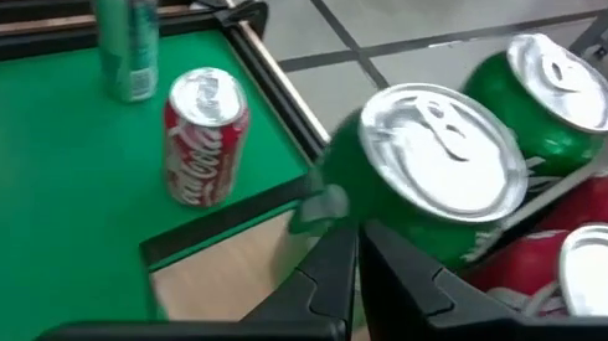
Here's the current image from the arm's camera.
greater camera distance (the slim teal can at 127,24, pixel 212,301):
slim teal can at 127,24
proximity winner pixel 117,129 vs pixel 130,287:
pixel 130,287
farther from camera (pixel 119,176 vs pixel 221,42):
pixel 221,42
